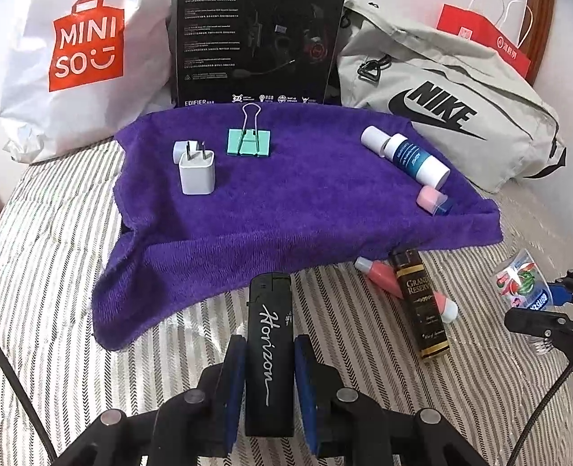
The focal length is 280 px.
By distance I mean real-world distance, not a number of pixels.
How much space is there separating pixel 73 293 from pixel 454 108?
0.461 meters

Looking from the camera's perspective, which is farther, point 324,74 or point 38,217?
point 324,74

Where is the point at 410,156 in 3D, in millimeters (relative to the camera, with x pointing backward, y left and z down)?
(-279, -137, -88)

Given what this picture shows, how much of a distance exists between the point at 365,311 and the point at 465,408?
10.4 centimetres

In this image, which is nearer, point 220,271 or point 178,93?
point 220,271

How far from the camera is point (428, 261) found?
0.704 ft

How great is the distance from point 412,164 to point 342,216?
0.125 m

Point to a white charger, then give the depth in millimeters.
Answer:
[196, 170], 203 millimeters

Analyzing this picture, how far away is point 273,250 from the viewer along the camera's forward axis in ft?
0.525

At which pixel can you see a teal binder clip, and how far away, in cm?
(250,141), 26.4 cm

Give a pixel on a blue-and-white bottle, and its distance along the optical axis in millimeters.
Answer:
[408, 156], 280 millimeters

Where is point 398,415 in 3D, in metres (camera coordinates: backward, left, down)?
(-0.065, -0.035, 0.053)

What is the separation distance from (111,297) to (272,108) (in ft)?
0.873

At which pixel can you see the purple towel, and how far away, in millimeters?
[296, 212], 221 millimeters

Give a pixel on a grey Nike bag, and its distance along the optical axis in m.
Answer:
[444, 109], 0.308 m

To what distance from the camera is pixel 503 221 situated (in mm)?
296

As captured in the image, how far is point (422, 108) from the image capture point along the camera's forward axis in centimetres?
32.3

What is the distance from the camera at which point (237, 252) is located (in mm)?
152

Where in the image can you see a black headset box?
(260, 33)

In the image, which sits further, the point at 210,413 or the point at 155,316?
the point at 155,316

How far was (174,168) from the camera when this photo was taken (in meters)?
0.240

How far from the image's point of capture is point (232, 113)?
0.940 feet

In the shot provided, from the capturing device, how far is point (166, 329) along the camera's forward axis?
0.477 feet
